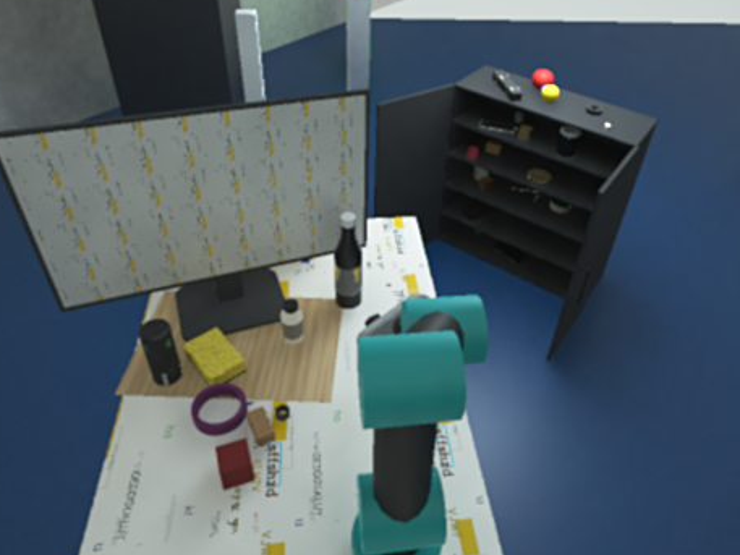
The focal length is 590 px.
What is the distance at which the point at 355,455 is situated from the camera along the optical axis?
3.442ft

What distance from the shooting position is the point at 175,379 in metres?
1.151

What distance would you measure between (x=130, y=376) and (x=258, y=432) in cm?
29.7

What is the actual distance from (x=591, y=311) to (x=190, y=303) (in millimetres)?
1784

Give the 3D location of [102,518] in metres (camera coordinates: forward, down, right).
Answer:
(0.973, 0.369, -0.408)

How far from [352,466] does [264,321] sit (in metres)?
0.378

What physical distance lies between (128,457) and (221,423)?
0.155 metres

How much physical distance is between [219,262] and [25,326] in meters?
1.565

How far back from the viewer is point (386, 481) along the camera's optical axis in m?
0.772

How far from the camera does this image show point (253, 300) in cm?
131.0

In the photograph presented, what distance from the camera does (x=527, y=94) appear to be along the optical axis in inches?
88.05

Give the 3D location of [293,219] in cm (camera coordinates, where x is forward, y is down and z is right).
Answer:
(121.1, -12.0, -15.3)

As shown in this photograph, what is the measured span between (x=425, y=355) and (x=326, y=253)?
671 mm

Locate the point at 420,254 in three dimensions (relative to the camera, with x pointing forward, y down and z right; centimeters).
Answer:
(144.7, -5.7, 12.6)

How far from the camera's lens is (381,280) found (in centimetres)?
137.6

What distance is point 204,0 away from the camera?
8.375ft

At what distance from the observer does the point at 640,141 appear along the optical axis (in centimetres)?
198.1

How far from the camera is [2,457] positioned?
198.9 cm
